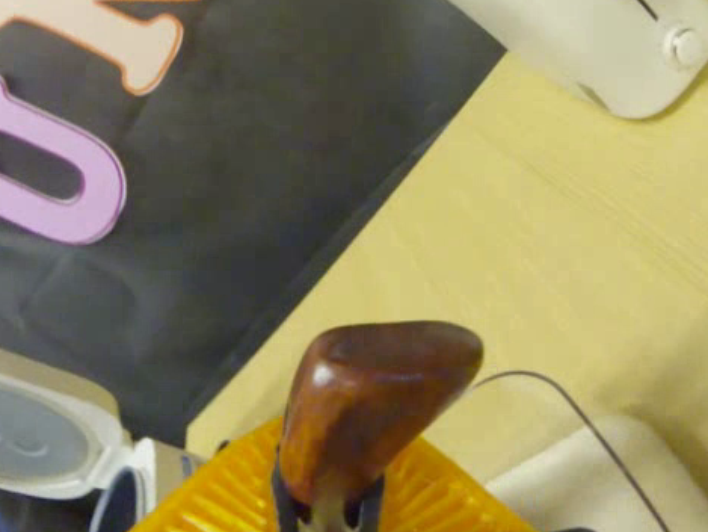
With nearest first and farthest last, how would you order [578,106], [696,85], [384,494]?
[384,494], [696,85], [578,106]

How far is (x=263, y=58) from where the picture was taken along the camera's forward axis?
1.723ft

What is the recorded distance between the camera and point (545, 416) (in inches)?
10.98

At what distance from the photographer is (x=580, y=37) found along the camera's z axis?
0.818ft

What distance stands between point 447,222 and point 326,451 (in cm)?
39.7

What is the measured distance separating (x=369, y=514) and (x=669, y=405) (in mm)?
211

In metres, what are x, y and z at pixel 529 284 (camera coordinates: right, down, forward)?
(0.131, 0.018, 0.345)

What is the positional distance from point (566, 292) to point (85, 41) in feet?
1.996

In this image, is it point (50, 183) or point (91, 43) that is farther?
point (50, 183)

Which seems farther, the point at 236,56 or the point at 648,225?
the point at 236,56

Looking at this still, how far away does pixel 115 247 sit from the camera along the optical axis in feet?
2.174

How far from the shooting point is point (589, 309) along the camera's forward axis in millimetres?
291

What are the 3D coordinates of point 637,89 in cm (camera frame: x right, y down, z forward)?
(20.1, -13.2, 27.4)

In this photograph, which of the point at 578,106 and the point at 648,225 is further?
the point at 578,106

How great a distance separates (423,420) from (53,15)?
2.140 feet

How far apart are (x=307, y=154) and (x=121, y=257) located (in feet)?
1.102

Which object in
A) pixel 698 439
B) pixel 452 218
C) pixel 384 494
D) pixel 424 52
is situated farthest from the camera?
pixel 424 52

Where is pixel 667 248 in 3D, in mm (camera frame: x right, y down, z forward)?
(197, -7, 258)

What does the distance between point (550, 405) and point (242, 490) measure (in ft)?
0.785

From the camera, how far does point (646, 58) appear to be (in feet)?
0.811

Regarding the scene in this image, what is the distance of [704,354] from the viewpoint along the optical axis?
21.1 cm

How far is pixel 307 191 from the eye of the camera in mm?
652

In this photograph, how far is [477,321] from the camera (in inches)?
14.65
